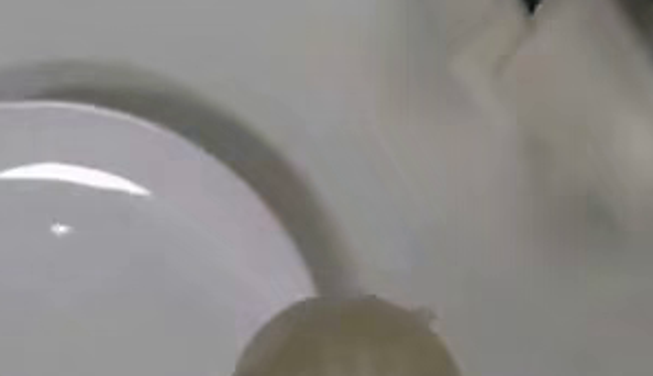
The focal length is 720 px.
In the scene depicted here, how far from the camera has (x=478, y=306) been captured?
1.407 ft

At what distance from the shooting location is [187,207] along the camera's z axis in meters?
0.400

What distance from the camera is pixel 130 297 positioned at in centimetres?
40.6

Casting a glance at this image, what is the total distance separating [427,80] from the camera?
0.420 metres

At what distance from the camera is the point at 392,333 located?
0.744 ft

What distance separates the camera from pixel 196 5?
40.6cm

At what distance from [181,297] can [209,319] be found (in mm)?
21

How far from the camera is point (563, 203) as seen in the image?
0.431 meters

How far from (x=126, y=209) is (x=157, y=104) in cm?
6.1

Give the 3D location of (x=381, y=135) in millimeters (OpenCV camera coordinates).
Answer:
(31, -29, 419)

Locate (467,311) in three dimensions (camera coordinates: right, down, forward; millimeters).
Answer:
(84, 74, 428)

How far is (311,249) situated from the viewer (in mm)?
418

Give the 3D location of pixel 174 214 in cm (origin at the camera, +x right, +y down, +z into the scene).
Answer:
(-8.5, 1.5, 40.1)

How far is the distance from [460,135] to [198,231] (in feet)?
0.526

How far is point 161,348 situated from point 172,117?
13.2 cm

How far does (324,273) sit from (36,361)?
0.174 meters

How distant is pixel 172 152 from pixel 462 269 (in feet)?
0.593

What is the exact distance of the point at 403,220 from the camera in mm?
422
